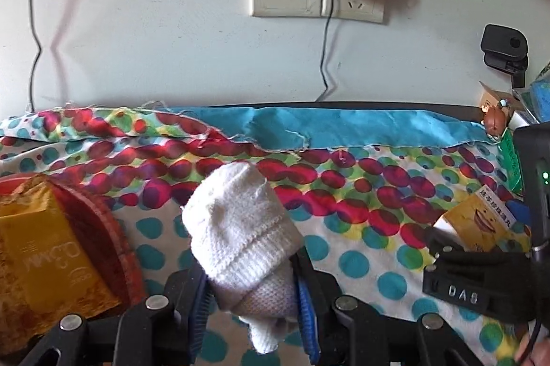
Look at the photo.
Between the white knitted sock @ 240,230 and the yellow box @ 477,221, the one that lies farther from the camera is the yellow box.
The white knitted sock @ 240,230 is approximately 4 centimeters in width.
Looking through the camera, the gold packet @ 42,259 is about 16 centimeters away.
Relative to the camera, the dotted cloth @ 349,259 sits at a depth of 21 centimeters.
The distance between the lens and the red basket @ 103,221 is 19 centimeters.
